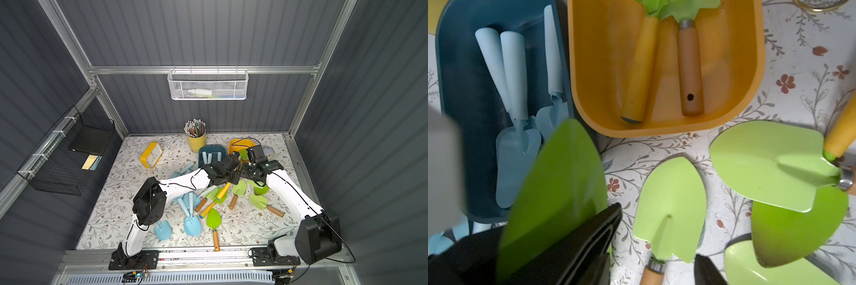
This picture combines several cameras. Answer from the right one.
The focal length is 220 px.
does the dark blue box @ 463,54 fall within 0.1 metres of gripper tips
No
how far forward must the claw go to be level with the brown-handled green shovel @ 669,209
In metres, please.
0.122 metres
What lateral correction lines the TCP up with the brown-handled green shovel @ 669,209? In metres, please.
Right: 0.015 metres
